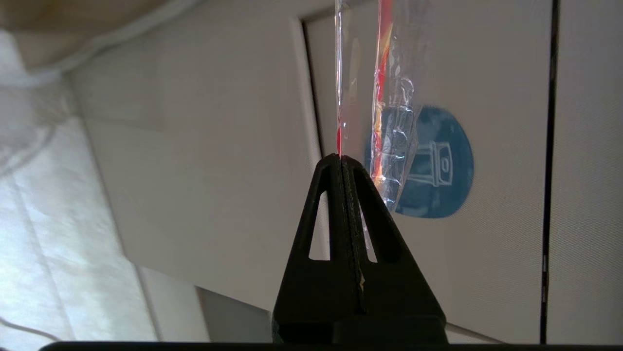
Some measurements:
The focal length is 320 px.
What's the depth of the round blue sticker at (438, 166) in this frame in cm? 25.5
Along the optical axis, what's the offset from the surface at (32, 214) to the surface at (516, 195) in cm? -35.7
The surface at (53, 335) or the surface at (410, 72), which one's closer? surface at (410, 72)
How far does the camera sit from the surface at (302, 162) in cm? 32.9
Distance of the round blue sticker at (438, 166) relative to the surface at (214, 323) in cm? 80.4
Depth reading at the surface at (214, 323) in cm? 84.7
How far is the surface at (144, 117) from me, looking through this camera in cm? 48.2
